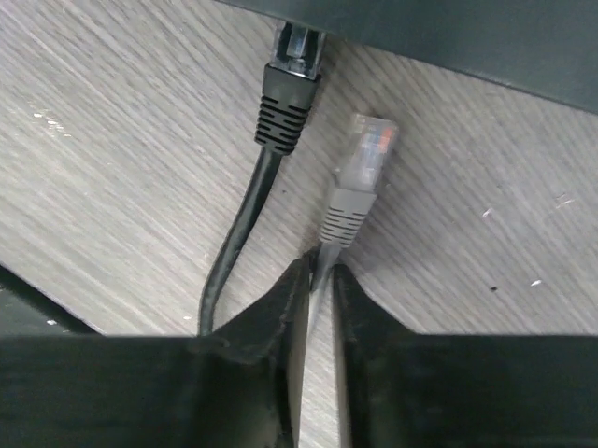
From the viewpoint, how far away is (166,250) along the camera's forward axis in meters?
0.163

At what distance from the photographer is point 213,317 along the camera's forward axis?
0.174 m

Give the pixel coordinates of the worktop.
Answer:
(115, 140)

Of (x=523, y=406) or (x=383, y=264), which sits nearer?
(x=523, y=406)

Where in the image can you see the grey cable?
(322, 257)

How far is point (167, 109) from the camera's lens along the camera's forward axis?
0.426 feet

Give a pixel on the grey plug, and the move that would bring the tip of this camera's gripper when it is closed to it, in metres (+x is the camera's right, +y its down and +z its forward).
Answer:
[365, 154], offset (0.012, -0.038, -0.031)

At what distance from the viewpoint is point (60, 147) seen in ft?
0.480

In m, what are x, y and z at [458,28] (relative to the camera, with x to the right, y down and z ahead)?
(0.032, -0.039, 0.078)

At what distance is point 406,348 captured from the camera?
3.3 centimetres

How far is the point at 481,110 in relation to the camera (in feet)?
0.358

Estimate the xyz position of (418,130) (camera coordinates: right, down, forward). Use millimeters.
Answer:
(35, -27, 116)

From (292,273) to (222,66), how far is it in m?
0.065

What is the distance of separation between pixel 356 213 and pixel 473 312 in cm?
6.3

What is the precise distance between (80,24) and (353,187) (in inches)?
3.65

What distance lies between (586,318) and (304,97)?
5.03 inches

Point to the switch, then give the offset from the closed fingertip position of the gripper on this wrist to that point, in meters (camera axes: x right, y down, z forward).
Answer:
[526, 48], offset (0.038, -0.053, -0.072)

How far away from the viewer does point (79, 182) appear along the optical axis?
0.153 meters

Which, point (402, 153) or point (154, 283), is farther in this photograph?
point (154, 283)

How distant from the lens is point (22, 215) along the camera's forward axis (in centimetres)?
16.8

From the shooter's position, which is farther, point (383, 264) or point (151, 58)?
point (383, 264)
